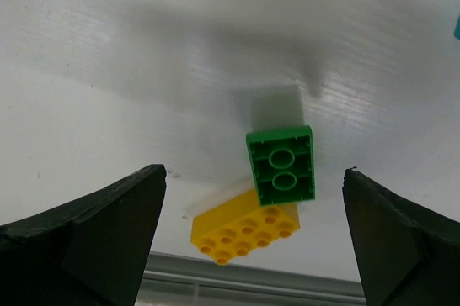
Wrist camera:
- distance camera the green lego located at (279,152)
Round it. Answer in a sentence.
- The green lego located at (279,152) is at a depth of 17 cm.
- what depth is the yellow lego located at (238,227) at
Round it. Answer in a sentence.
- The depth of the yellow lego located at (238,227) is 20 cm.
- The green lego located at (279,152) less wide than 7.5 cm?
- Yes.
